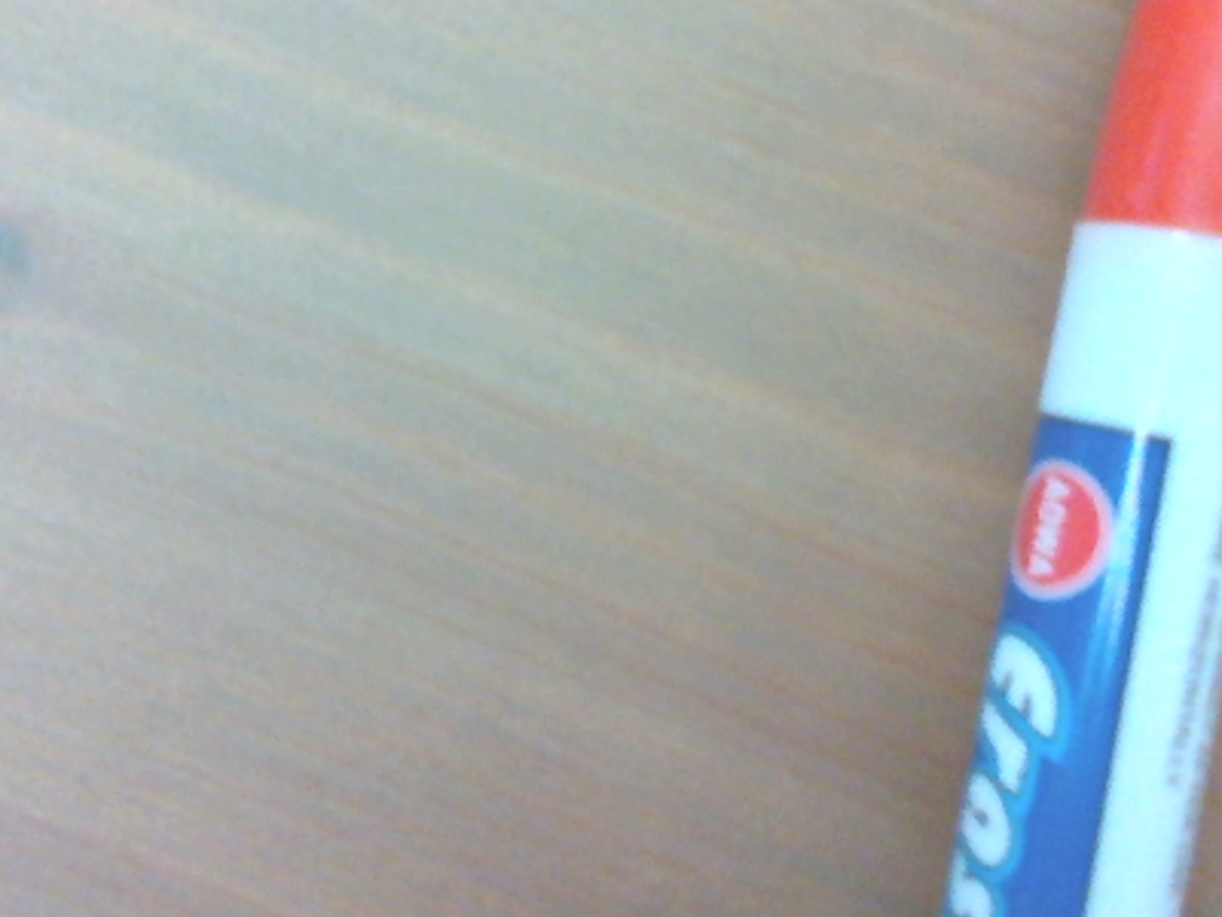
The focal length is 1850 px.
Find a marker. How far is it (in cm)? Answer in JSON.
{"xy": [1186, 270], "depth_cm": 13.7}
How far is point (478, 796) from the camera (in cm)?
15.6
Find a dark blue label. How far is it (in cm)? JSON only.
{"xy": [1055, 677], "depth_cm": 13.7}
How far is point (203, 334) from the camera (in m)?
0.15
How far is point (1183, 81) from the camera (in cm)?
14.0
